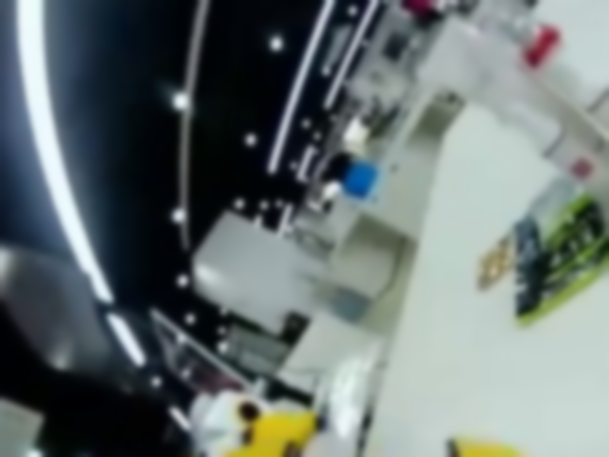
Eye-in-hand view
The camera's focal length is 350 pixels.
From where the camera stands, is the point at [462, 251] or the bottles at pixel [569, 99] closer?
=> bottles at pixel [569, 99]
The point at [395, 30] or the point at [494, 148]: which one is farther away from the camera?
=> point at [395, 30]
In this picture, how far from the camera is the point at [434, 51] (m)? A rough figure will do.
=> 0.2
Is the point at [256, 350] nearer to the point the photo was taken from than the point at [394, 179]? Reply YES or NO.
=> NO.
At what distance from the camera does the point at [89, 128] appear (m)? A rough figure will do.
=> 2.2
